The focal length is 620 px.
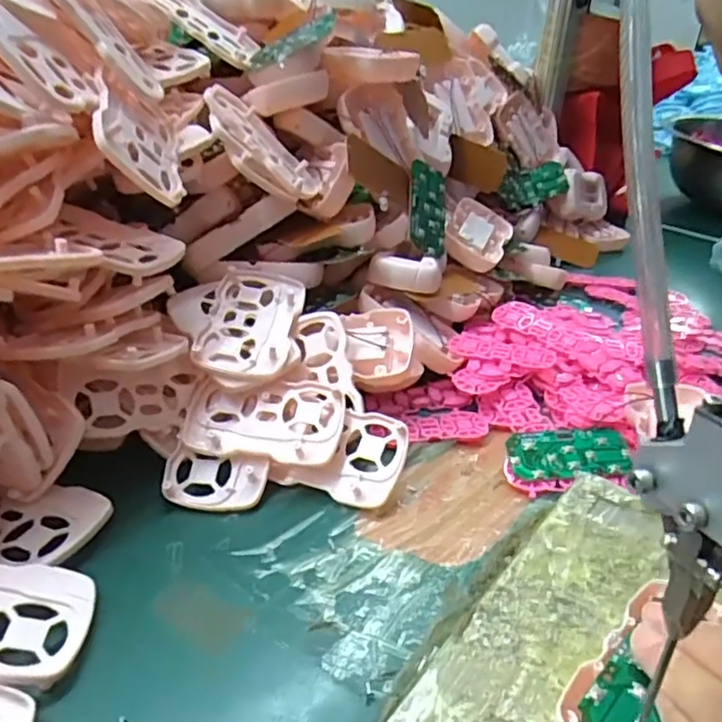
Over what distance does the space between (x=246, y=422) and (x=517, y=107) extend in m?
0.49

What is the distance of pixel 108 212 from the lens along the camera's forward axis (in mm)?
446

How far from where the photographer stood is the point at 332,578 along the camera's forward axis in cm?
30.2

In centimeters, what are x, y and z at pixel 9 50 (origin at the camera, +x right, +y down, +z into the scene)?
(-15.6, -13.8, 29.6)

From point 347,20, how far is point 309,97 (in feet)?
0.38

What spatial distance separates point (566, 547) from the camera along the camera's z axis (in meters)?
0.28

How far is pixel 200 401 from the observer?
0.37 metres

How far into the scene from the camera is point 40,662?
252mm

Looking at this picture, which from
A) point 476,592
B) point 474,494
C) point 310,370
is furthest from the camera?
point 310,370

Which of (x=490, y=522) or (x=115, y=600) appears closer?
(x=115, y=600)

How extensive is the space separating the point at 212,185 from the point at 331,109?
4.59 inches

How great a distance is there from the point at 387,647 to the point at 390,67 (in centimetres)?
37.1

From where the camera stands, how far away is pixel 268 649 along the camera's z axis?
0.27 m

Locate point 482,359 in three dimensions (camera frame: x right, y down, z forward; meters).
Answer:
(0.087, -0.001, 0.439)

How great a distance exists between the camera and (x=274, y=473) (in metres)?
0.36

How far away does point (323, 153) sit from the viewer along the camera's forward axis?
1.528 ft

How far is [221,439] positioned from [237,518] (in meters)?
0.05

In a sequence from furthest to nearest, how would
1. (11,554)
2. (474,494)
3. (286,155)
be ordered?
(286,155) > (474,494) > (11,554)

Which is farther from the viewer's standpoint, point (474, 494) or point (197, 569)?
point (474, 494)

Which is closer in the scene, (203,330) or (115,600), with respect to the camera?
(115,600)

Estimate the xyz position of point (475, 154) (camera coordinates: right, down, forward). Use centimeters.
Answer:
(10.9, -19.4, 58.7)

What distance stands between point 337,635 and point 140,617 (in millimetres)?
87

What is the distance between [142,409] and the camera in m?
0.36
